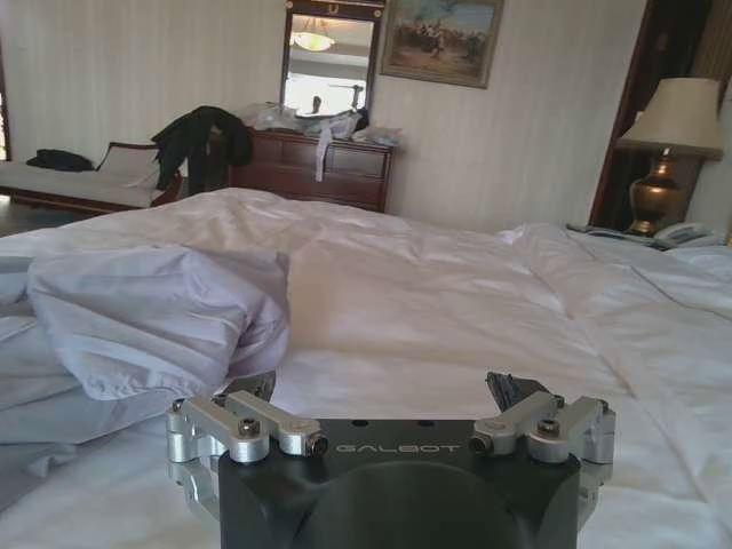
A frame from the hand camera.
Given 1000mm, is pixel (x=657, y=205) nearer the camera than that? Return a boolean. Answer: false
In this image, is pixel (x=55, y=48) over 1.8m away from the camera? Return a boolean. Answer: true
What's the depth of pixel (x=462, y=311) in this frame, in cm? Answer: About 71.0cm from the camera.
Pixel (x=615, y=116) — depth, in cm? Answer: The depth is 327.0cm.
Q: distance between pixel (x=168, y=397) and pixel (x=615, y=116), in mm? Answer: Approximately 3783mm.
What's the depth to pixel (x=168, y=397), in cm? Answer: Maybe 34.6cm.
